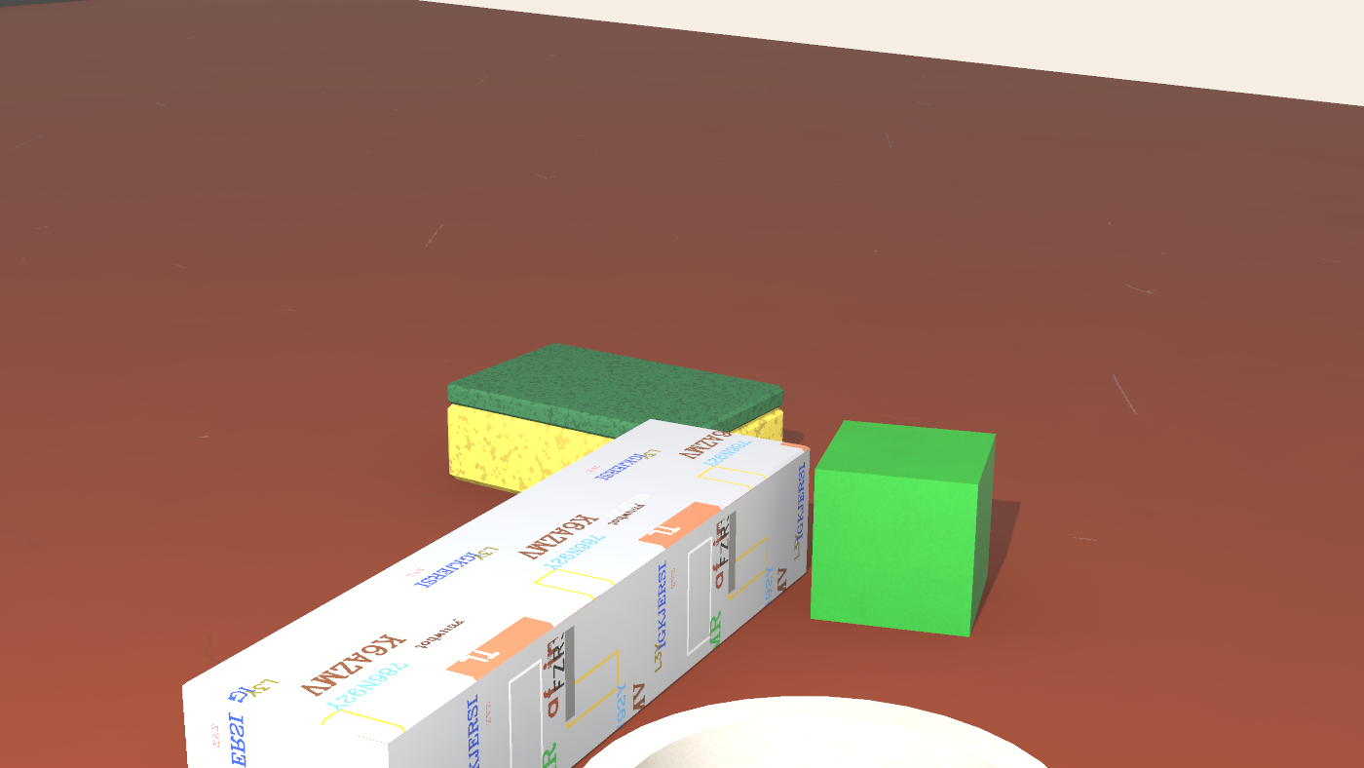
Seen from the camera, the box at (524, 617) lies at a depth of 39.0 centimeters.
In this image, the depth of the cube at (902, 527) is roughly 46.6 centimeters.
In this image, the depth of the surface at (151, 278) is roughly 81.0 centimeters.
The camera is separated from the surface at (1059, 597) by 49.3 centimeters.
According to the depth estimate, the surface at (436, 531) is 53.4 centimeters from the camera.
